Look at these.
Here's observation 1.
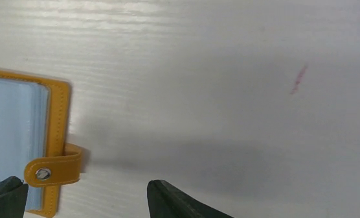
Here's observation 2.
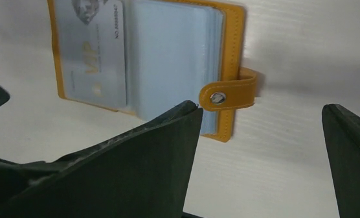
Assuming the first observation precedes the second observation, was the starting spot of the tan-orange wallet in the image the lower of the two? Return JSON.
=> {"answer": "yes"}
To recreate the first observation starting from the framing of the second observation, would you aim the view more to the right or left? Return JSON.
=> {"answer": "right"}
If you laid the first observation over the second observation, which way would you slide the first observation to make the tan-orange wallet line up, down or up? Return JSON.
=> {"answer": "up"}
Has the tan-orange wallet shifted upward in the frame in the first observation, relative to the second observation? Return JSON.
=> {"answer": "no"}
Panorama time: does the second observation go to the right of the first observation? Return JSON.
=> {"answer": "no"}
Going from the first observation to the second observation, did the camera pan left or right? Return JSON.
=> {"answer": "left"}
